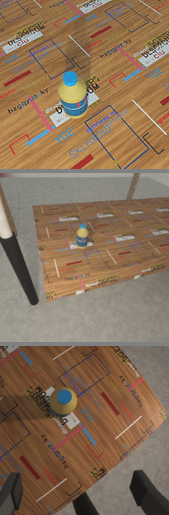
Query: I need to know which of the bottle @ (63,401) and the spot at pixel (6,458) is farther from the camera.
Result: the spot at pixel (6,458)
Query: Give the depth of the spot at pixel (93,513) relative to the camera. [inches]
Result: about 23.3 in
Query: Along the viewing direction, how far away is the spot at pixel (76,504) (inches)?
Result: about 28.4 in
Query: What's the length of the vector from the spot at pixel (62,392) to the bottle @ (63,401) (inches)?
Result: about 0.8 in
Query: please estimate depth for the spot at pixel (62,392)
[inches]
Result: about 13.7 in
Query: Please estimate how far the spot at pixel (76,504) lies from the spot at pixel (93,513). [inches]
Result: about 5.8 in
